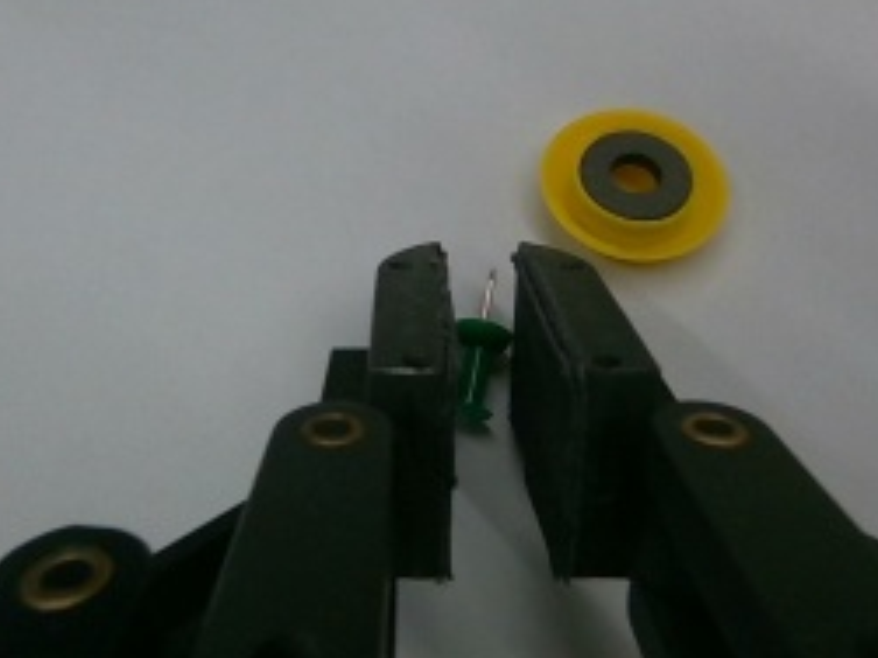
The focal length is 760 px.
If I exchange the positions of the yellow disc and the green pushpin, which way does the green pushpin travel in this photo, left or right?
right
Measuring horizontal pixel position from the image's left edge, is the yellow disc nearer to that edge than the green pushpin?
no
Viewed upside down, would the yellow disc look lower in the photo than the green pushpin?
yes
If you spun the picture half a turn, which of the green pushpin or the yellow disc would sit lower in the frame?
the yellow disc
